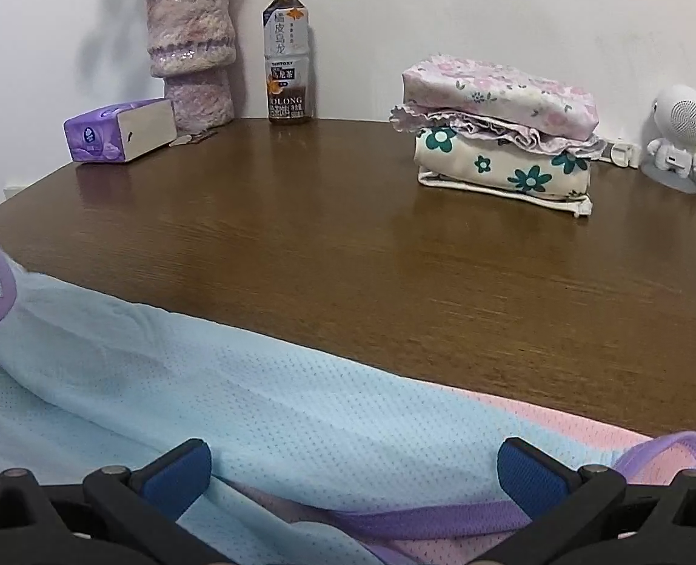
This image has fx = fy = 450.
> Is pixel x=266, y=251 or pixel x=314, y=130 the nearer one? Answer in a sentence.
Pixel x=266, y=251 is closest.
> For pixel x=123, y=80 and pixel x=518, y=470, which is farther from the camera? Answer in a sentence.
It would be pixel x=123, y=80.
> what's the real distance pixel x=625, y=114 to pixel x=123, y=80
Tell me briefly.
Looks like 0.847 meters.
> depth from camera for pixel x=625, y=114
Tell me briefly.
Roughly 0.490 meters from the viewpoint.
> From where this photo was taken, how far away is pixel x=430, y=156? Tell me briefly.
About 0.374 meters.
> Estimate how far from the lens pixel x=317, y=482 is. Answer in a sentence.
Its depth is about 0.148 meters.
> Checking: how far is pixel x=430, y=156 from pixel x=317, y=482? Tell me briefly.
Roughly 0.299 meters.
